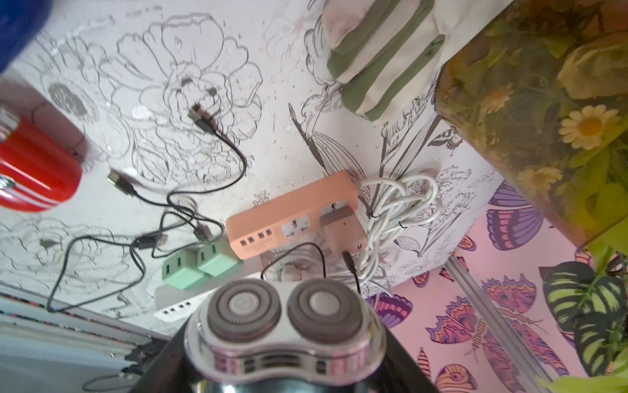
Compare the depth of the spot at 395,299 and the spot at 322,221; which is closer to the camera? Tell me briefly.
Answer: The spot at 322,221 is closest.
The peach socket strip @ 289,220 is how far from the camera (centimetres)? Tell me briefly.
Answer: Close to 28.5 cm.
Need depth of the spot at 209,84 from the camera. Report lengths in centimetres. Tell me briefly.
Answer: 17.5 cm from the camera.
So is the spot at 97,184 further from the camera than 9 cm, would you say?
Answer: yes
How far does the camera sit from the spot at 524,151 (centimetres)? Tell me briefly.
Answer: The spot at 524,151 sits about 21.0 cm away.
